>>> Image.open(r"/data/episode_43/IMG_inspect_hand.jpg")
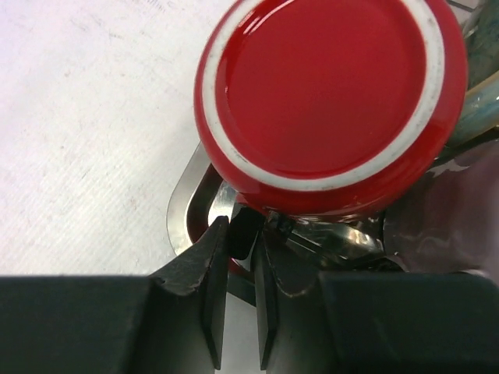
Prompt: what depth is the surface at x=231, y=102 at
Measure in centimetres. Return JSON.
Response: {"answer_cm": 10.8}

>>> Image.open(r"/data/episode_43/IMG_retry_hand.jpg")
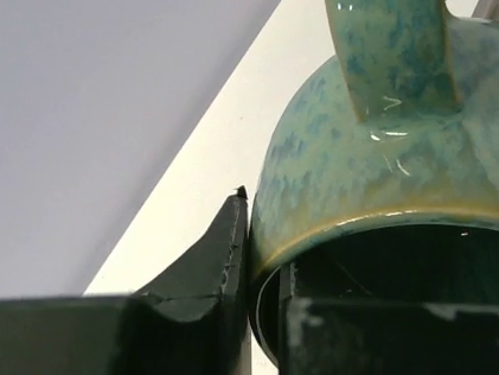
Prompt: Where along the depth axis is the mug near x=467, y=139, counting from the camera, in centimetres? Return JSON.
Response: {"answer_cm": 8.1}

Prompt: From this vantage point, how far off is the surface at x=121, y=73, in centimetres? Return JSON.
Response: {"answer_cm": 58.0}

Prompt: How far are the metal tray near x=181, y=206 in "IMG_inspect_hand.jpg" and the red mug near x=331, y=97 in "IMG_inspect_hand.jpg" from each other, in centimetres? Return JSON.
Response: {"answer_cm": 10.5}

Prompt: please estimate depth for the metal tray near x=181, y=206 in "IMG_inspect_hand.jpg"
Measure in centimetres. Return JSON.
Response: {"answer_cm": 17.2}

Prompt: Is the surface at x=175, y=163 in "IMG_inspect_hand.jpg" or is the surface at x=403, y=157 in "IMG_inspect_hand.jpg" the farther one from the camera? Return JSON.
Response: {"answer": "surface at x=175, y=163 in \"IMG_inspect_hand.jpg\""}

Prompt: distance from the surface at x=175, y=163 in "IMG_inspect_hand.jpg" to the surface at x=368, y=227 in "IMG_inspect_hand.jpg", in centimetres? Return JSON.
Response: {"answer_cm": 11.6}

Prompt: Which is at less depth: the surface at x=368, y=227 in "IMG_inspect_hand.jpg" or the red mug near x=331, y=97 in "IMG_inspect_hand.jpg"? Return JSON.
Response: {"answer": "red mug near x=331, y=97 in \"IMG_inspect_hand.jpg\""}

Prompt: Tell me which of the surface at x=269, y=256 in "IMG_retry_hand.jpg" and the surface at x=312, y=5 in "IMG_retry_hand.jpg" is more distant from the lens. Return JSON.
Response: {"answer": "surface at x=312, y=5 in \"IMG_retry_hand.jpg\""}

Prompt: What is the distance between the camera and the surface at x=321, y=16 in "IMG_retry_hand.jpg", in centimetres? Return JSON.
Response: {"answer_cm": 52.4}

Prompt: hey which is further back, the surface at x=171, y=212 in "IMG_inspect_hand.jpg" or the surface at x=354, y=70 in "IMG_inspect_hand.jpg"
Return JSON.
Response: {"answer": "surface at x=171, y=212 in \"IMG_inspect_hand.jpg\""}

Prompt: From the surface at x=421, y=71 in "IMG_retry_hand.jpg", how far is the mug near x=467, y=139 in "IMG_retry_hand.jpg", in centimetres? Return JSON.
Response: {"answer_cm": 1.5}

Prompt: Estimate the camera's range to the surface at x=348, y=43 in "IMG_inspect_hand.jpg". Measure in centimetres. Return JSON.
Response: {"answer_cm": 9.8}

